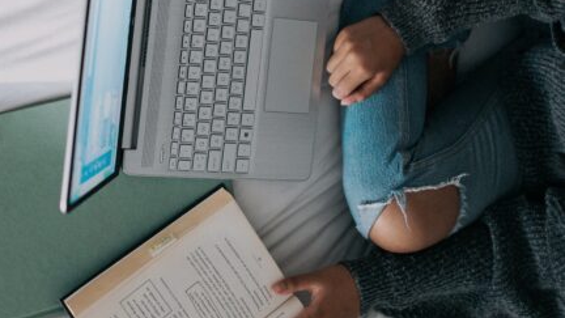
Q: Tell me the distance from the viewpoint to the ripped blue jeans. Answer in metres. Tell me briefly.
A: 1.5 m, roughly.
